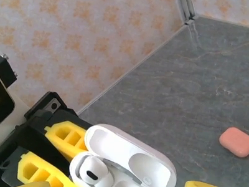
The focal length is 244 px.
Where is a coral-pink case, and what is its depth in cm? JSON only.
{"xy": [238, 141], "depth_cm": 44.6}
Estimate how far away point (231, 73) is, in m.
0.589
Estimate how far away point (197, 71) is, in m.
0.642
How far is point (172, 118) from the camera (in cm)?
57.2
